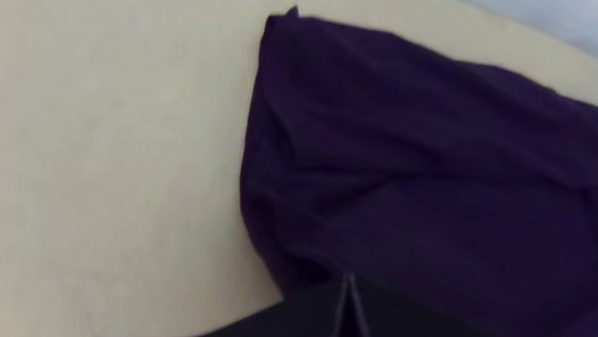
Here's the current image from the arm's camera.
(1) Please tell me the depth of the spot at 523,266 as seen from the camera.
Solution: 28.6 centimeters
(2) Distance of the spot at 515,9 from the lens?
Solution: 59.0 centimeters
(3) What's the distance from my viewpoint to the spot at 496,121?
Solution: 33.1 centimeters
